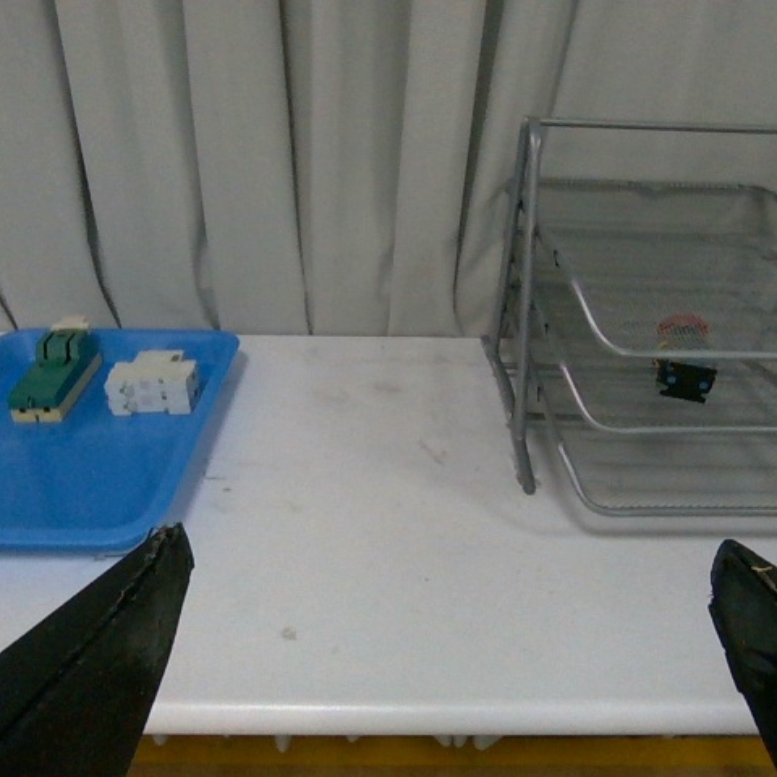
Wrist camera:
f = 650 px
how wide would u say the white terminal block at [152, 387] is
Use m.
0.086

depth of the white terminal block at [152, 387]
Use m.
0.611

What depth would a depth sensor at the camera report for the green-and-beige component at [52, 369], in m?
0.642

